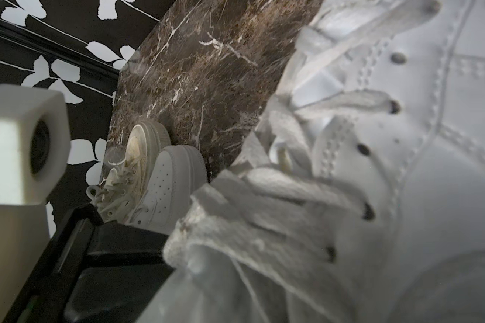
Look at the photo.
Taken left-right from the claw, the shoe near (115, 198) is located 15.0cm to the left.
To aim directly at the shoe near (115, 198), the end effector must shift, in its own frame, down.
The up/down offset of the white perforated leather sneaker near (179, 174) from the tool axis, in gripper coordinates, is 7.6cm down.
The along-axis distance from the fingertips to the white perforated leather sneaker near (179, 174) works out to 17.8cm.
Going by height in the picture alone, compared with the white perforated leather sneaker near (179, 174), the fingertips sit lower.
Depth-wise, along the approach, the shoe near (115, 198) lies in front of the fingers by 21.9cm.
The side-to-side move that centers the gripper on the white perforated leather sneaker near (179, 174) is 4.8cm to the left.
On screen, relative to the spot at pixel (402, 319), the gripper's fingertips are higher.
